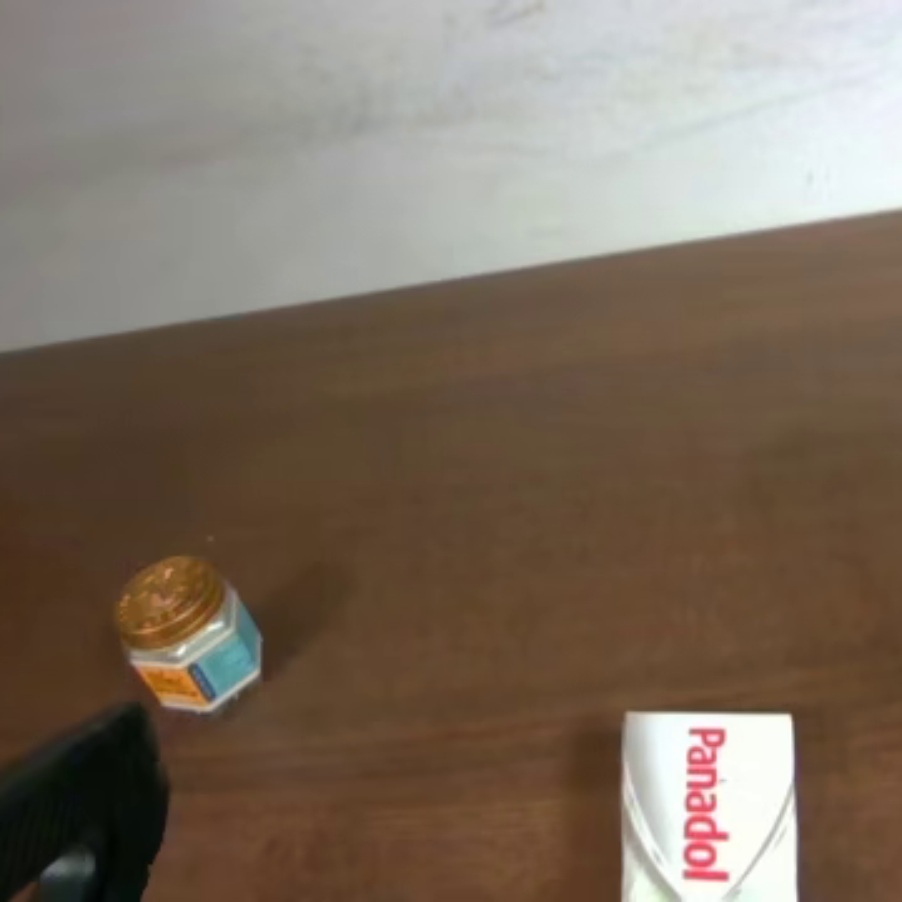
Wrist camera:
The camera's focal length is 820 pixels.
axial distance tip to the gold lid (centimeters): 17
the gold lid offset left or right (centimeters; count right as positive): -14
